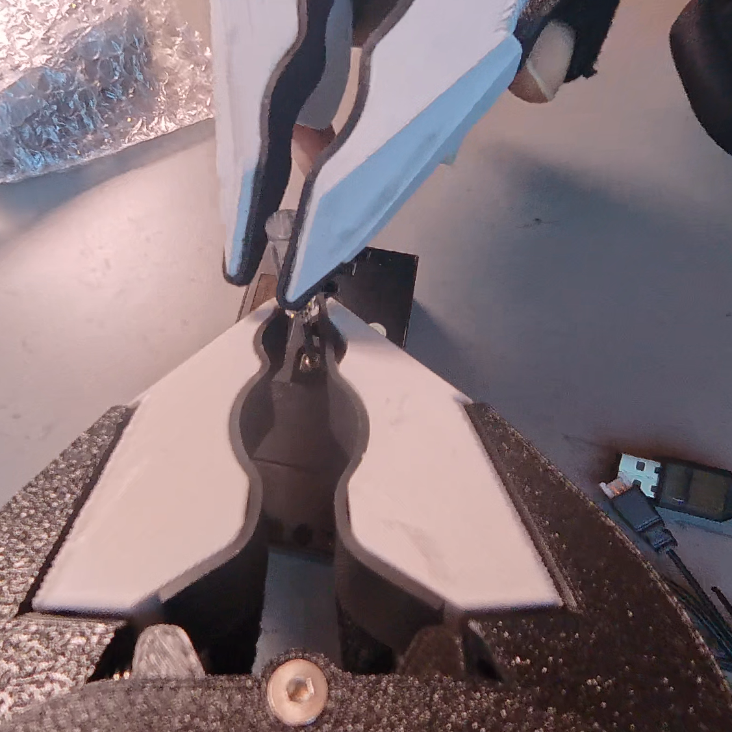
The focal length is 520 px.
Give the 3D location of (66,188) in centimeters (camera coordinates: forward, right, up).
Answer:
(21.2, -12.9, 7.6)

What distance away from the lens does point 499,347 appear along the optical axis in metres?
0.202

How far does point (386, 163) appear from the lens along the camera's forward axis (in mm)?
101

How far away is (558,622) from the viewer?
0.066 meters

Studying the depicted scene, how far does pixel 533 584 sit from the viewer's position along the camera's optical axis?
7.0cm

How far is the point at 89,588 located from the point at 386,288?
0.448 feet

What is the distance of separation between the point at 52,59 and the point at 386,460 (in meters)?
0.216

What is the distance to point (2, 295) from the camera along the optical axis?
0.618 ft

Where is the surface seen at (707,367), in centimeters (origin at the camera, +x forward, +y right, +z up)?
(20.6, 12.4, 0.0)

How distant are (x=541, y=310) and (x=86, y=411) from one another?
173mm

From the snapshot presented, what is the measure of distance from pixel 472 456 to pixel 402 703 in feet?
0.141

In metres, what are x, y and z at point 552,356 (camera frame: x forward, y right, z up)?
(0.202, 0.068, 0.004)

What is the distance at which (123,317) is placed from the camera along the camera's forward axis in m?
0.190

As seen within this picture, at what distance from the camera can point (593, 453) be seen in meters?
0.188

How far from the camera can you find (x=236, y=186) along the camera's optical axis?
0.106 metres

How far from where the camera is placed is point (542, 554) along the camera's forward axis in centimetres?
7.3
